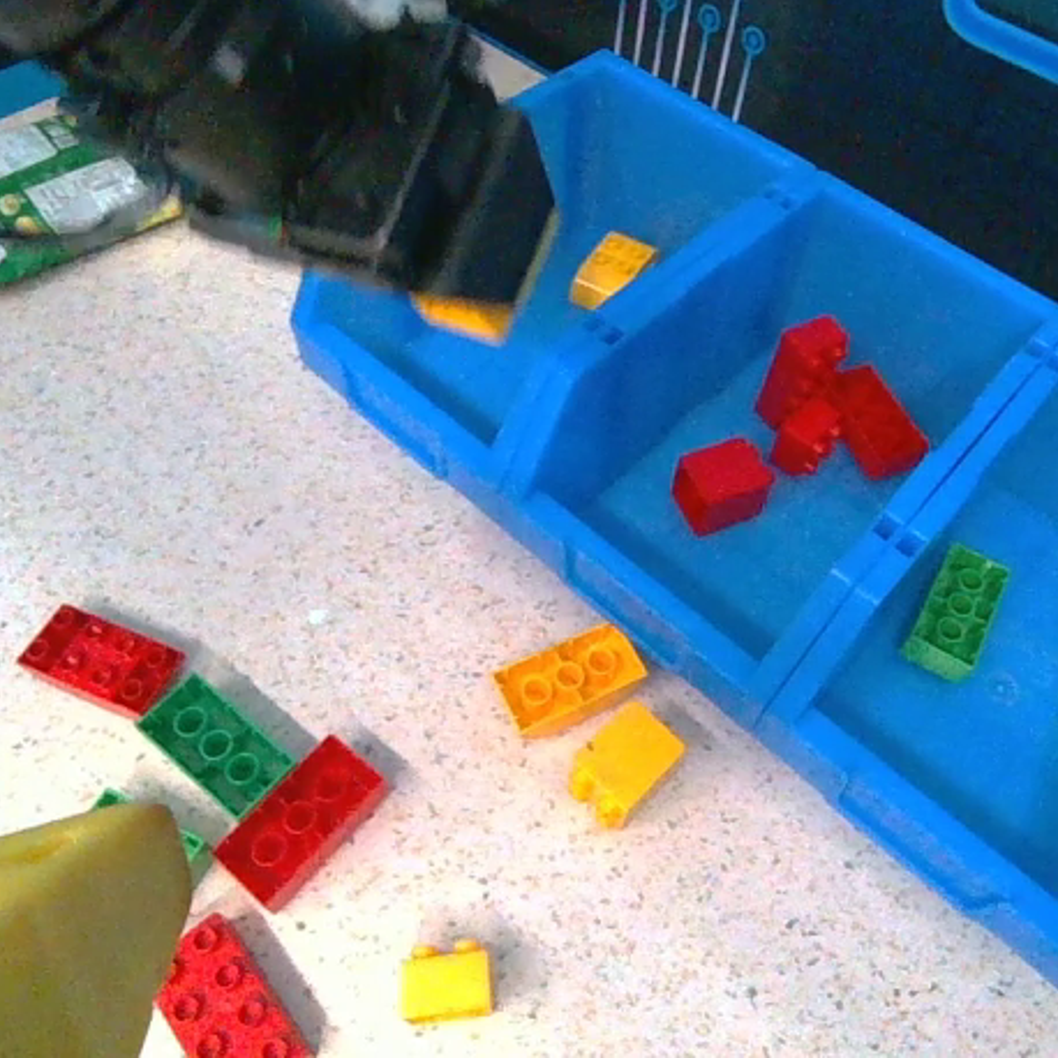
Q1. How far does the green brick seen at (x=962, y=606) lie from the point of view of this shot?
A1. Roughly 44.4 cm.

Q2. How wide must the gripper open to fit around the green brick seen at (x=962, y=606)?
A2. Roughly 3.2 cm.

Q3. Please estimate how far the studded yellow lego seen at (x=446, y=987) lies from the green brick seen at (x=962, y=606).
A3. Roughly 28.9 cm.

